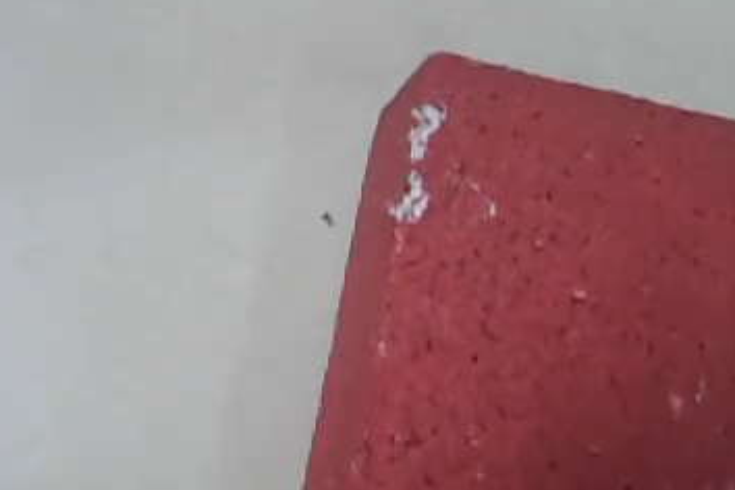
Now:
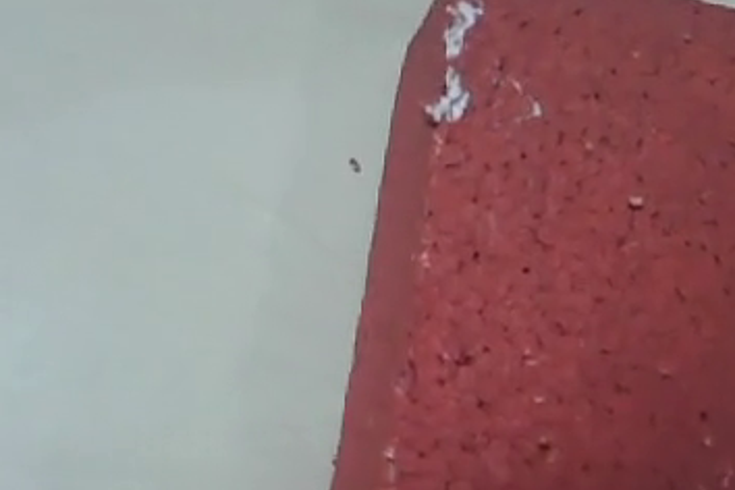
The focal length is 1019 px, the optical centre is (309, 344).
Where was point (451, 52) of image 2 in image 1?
[415, 155]
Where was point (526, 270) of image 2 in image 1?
[474, 359]
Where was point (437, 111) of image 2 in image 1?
[399, 211]
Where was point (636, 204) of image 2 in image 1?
[579, 297]
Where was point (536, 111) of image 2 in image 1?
[492, 210]
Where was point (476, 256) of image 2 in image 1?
[429, 346]
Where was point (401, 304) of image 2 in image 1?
[363, 381]
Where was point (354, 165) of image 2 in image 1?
[327, 219]
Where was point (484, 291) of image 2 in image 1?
[436, 378]
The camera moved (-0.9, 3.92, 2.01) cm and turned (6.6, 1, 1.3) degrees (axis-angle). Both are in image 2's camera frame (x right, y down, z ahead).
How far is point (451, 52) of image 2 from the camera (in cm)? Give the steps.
Same point in image 1: (415, 155)
Lens distortion: small
With the camera's turn undone = (415, 155) rotated by (-6.6, -1, -1.3) degrees = (393, 272)
Parallax in y = 272 - 52 = 220 px
Pixels from centre = 272 - 344 = -72 px
Depth = (focal length · move down - pixels from centre · move ahead) / parallax = (1019 · 3.92 - (-72) · 2.01) / 220 = (3994.48 - (-144.72)) / 220 = 4139.2 / 220 = 18.8 cm
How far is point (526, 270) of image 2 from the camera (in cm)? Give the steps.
Same point in image 1: (474, 359)
Lens distortion: small
With the camera's turn undone = (474, 359) rotated by (-6.6, -1, -1.3) degrees = (459, 473)
Parallax in y = 473 - 270 = 203 px
Pixels from centre = 473 - 344 = 129 px
Depth = (focal length · move down - pixels from centre · move ahead) / parallax = (1019 · 3.92 - 129 · 2.01) / 203 = (3994.48 - 259.29) / 203 = 3735.19 / 203 = 18.4 cm
